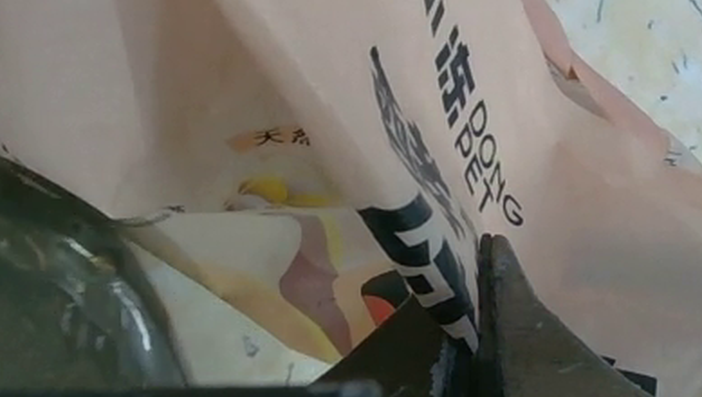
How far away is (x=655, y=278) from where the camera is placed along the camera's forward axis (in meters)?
0.18

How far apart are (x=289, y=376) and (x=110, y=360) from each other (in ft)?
0.42

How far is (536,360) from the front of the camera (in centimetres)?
8.5

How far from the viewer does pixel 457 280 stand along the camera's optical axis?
0.331ft

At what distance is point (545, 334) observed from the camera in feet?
0.31

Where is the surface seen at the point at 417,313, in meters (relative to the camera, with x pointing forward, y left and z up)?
(0.103, -0.009, -0.015)

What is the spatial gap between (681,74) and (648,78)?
19 millimetres

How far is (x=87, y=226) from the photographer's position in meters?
0.19

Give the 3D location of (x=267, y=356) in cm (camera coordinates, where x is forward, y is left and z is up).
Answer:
(29.8, 2.9, -5.7)

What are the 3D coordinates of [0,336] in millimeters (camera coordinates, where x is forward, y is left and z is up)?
(164, 66, -26)

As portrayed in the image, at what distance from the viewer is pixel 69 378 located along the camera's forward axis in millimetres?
173

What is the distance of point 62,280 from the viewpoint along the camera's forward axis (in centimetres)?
18.0

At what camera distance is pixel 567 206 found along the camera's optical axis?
0.18 meters

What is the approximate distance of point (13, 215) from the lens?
178 millimetres
